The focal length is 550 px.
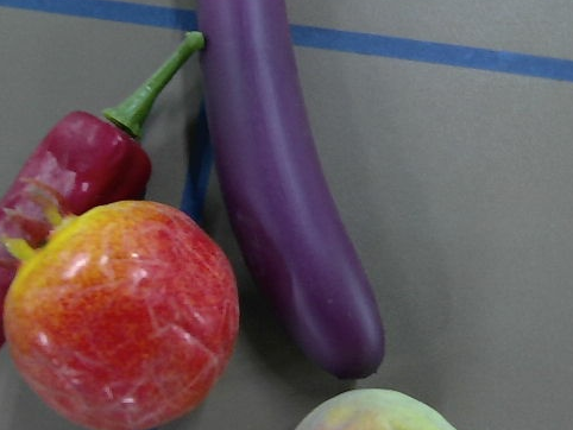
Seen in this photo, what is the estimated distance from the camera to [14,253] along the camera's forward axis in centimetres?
17.9

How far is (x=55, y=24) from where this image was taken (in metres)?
0.25

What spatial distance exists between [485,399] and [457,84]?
0.443 ft

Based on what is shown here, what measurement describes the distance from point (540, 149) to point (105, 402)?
0.656ft

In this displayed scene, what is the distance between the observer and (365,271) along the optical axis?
0.761 ft

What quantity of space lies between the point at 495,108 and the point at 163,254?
160 millimetres

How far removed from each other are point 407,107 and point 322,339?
0.360 ft

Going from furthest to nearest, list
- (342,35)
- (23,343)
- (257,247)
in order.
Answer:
(342,35) > (257,247) > (23,343)

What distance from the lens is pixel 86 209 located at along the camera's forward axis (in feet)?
0.68

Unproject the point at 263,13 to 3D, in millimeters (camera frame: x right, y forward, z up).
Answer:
(-9, 216, 79)

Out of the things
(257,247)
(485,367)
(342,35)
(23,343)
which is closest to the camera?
(23,343)

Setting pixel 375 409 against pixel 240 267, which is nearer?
pixel 375 409

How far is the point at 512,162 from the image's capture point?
23.8 centimetres

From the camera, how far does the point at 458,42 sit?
0.810ft

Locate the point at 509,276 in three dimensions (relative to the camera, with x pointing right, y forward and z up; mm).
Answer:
(94, 230, -26)

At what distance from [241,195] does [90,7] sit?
0.404 ft

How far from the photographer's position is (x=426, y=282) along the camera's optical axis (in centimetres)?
23.1

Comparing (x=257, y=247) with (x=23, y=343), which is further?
(x=257, y=247)

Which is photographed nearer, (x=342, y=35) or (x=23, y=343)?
(x=23, y=343)

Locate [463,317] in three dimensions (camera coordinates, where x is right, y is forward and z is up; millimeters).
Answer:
(74, 228, -43)

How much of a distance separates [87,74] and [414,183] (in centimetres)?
15.4

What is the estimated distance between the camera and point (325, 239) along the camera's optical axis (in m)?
0.20

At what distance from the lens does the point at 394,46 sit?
0.25 metres
